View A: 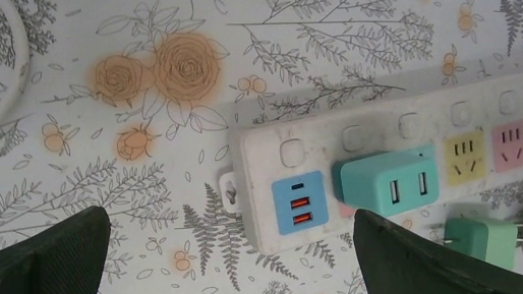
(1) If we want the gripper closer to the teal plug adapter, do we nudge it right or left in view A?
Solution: Right
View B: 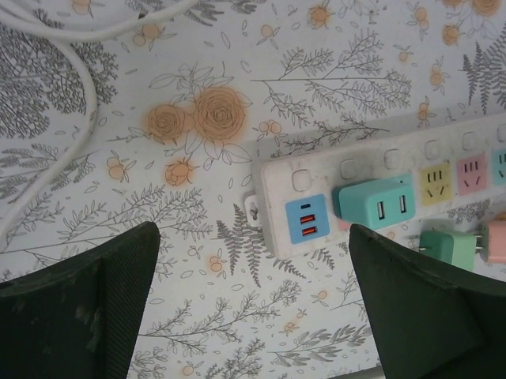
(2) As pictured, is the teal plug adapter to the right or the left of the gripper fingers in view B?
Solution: Right
